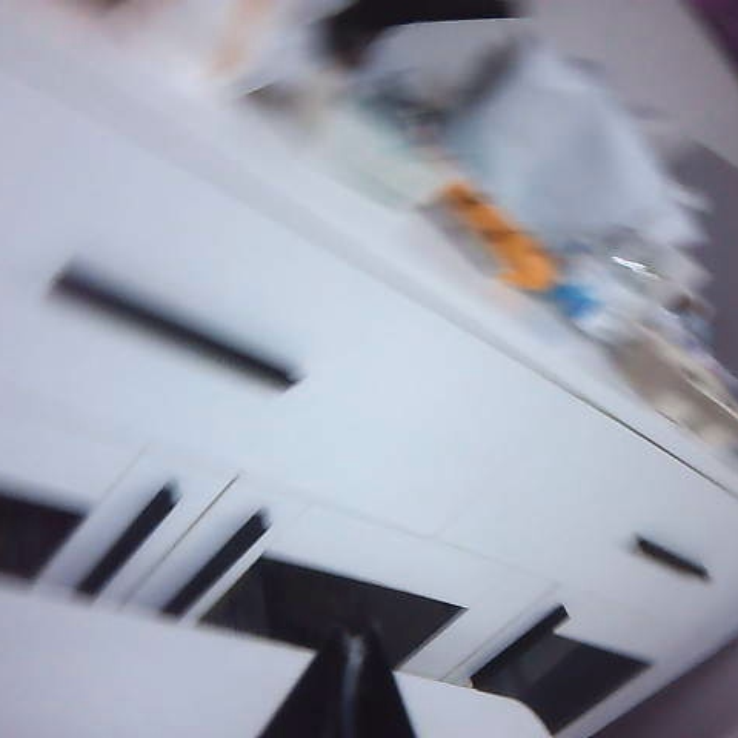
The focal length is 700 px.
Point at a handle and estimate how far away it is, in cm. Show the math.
Pixel: (79, 283)
Edges: (58, 276), (295, 376)
Apparent span = sqrt((295 - 58)^2 + (376 - 276)^2) = 257 px
True span ≈ 14.4 cm
Depth = focal length * true span / apparent span = 700 * 14.4 / 257 = 39.2 cm
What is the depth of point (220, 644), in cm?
53.4
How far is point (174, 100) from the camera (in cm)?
33.3
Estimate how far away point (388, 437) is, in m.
0.516
